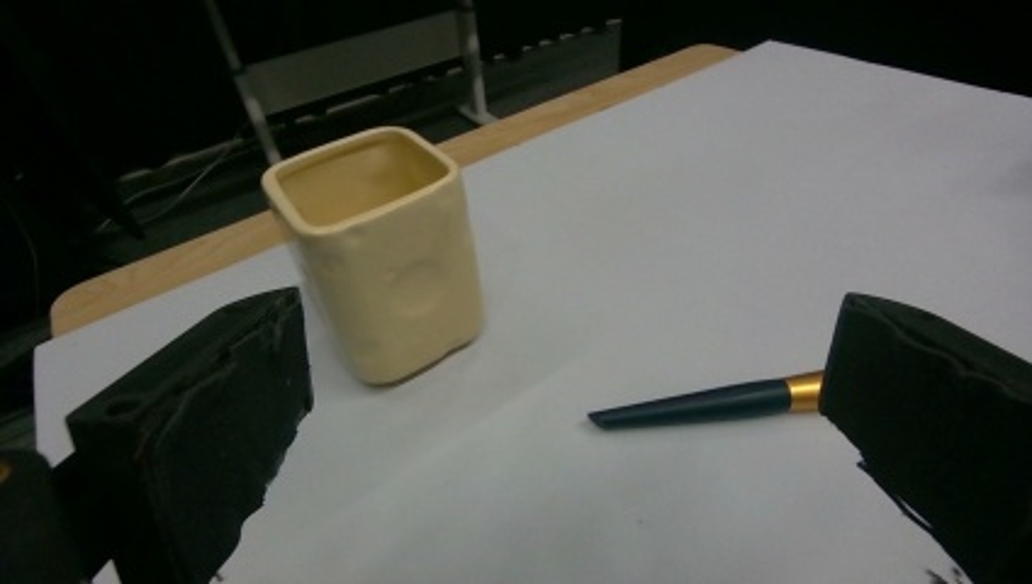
(1) Pulling the gold ferrule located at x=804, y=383 to centre it in the picture: is the trailing edge its left or right side?
Solution: Right.
(2) In a Ken Burns effect going from the gold ferrule to the cream ceramic cup, does the view drift right or left?
Solution: Left.
(3) Printing this photo line by line beginning at the top, would the gold ferrule start printing later than the cream ceramic cup?
Solution: Yes.
